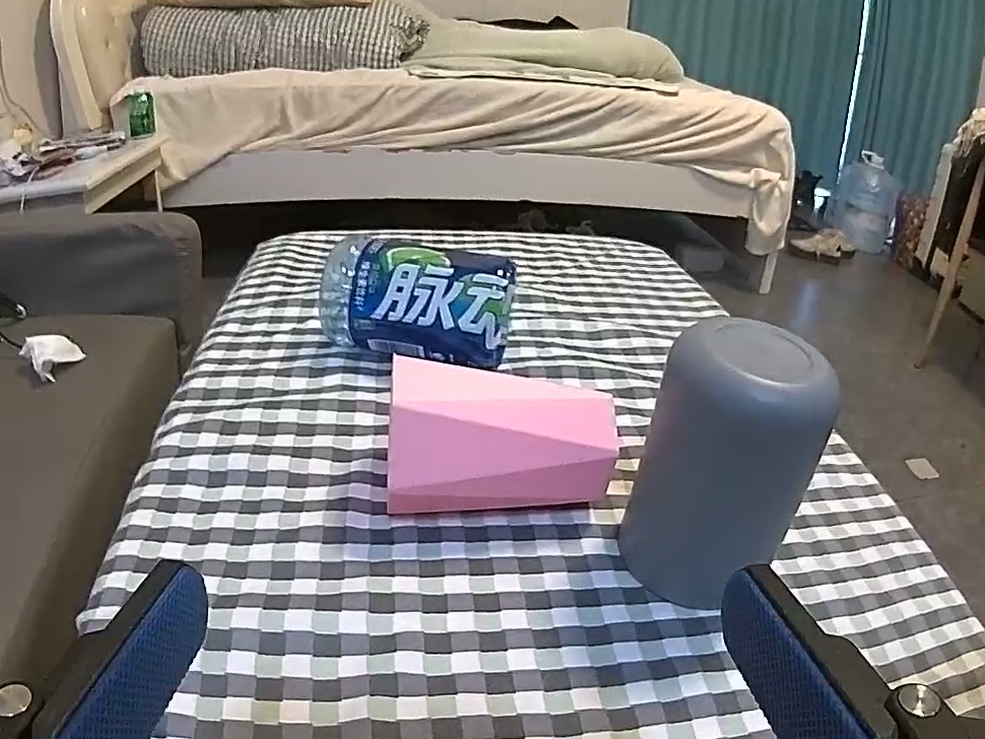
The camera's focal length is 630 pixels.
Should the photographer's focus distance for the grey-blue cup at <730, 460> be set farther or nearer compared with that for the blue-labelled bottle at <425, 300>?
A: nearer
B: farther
A

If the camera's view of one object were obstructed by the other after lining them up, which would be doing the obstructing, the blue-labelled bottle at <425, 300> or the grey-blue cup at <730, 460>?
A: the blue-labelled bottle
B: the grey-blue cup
B

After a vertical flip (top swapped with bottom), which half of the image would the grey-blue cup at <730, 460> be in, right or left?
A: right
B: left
A

